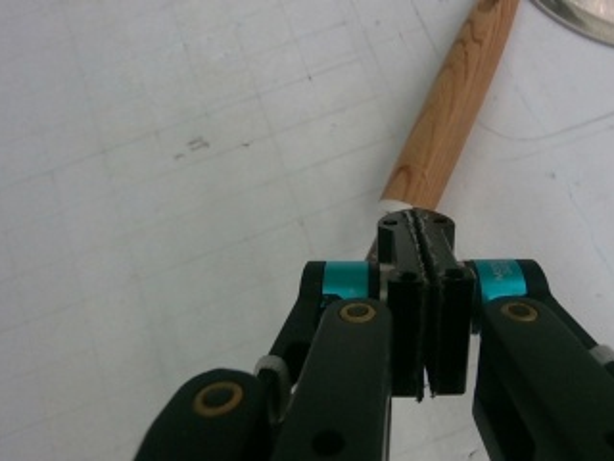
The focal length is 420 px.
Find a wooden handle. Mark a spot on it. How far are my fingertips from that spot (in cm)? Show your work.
Where the fingertips would meet: pixel (402, 254), depth ≈ 11.2 cm
Wooden handle: pixel (451, 106), depth ≈ 15.2 cm
Forward = object depth − fingertip depth = 15.2 − 11.2 = 4.0 cm
Right of the fingertips ≈ 2.1 cm
Down from the fingertips ≈ -5.1 cm
Straight-line distance = √(forward² + right² + down²) = √(4.0² + 2.1² + (-5.1)²) = 6.8 cm
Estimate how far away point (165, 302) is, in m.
0.163
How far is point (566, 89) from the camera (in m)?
0.175
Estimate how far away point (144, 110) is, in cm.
17.9
